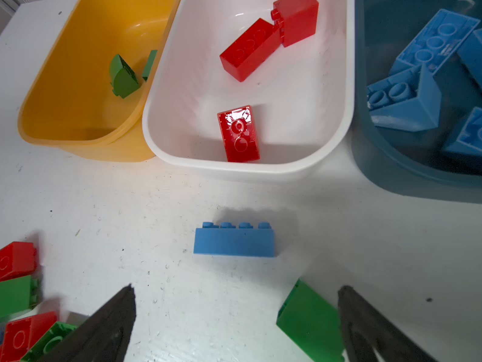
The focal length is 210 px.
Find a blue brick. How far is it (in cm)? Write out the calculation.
Location: (437, 42)
Endpoints: (419, 33), (447, 59)
Size in pixels = √((447 − 419)² + (59 − 33)²) = 38 px
Actual size ≈ 3.3 cm
Distance from the camera = focal length × actual size / size in pixels = 210 × 3.3 / 38 = 18.2 cm
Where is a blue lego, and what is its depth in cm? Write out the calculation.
Location: (222, 239)
Endpoints: (195, 239), (273, 239)
Size in pixels = 273 − 195 = 78 px
Actual size ≈ 6.3 cm
Distance from the camera = focal length × actual size / size in pixels = 210 × 6.3 / 78 = 17.0 cm
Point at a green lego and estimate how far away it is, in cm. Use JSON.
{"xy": [12, 299], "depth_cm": 20.4}
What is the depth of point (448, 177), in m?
0.107
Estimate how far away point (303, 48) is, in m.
0.235
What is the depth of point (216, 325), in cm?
17.1
